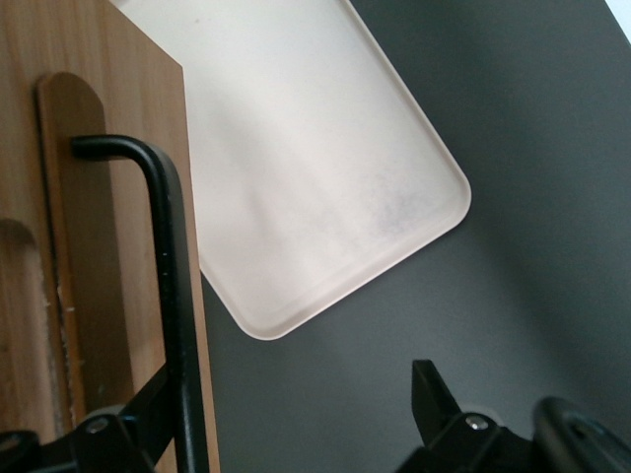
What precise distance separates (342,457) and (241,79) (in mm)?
408

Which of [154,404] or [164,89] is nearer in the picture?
[154,404]

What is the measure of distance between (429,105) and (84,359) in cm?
34.3

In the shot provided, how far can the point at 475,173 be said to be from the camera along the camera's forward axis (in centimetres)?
36.6

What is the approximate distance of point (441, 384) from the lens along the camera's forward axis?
0.119 meters

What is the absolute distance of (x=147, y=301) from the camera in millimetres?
172

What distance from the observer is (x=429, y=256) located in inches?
14.84

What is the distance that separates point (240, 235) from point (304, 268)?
0.074 meters

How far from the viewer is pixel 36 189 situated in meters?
0.119

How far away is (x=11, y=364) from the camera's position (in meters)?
0.109

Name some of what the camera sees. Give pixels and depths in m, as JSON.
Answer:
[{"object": "thin black bar handle", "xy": [168, 266], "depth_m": 0.120}]

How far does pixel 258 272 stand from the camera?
1.286ft

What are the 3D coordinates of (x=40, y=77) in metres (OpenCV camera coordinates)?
(-0.092, -0.053, 0.124)

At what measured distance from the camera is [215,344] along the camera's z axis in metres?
0.404

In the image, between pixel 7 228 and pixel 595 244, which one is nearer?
pixel 7 228

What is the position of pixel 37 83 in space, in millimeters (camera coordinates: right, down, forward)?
(-92, -50, 122)

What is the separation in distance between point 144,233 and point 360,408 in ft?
1.029

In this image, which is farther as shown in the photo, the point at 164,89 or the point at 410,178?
the point at 410,178
